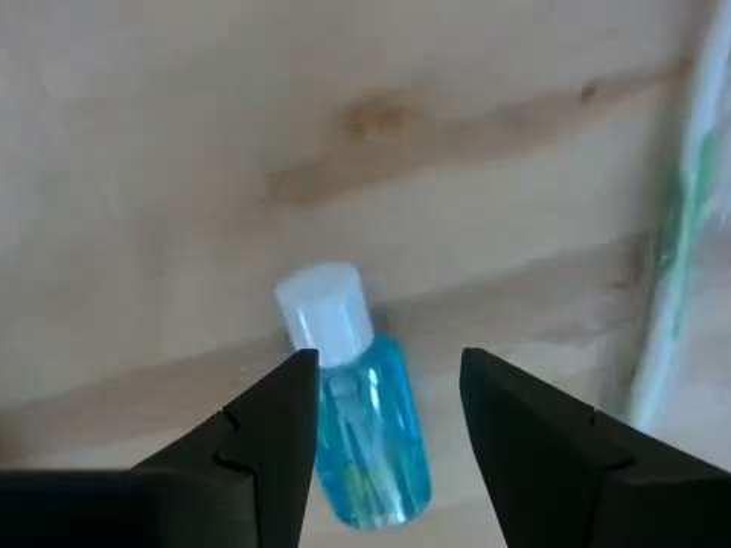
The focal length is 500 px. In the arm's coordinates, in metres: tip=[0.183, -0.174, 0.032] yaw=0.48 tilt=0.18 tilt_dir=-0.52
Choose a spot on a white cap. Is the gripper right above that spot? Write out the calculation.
White cap: at (329, 315)
Going straight down, the gripper lands at: (368, 295)
Offset right in the image ≈ -0.011 m
Offset up in the image ≈ -0.002 m
Image right, in the arm's axes = (cos(yaw), sin(yaw)) = (cos(0.48), sin(0.48)) = (0.887, 0.462)
Image up, in the arm's axes = (-sin(yaw), cos(yaw)) = (-0.462, 0.887)
Move = offset right * image right + offset up * image up = -0.011 * (0.887, 0.462) + (-0.002) * (-0.462, 0.887) = (-0.009, -0.007) m
Goal = tip + move = (0.183, -0.174) + (-0.009, -0.007) = (0.174, -0.181) m
Length of the move = sqrt((-0.009)^2 + (-0.007)^2) = 0.011 m
Lined up (within 0.02 m)? 0.011 < 0.02, so yes
